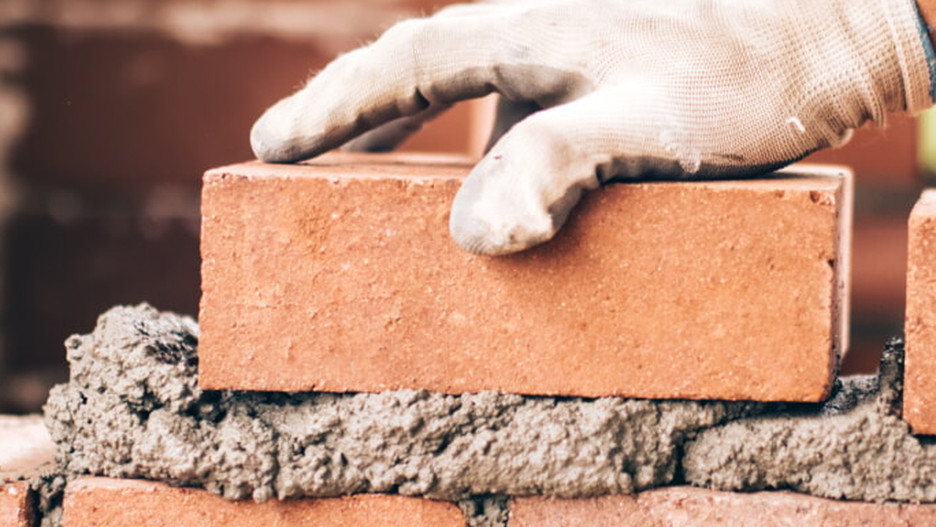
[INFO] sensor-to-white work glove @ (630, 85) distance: 59.5 cm.
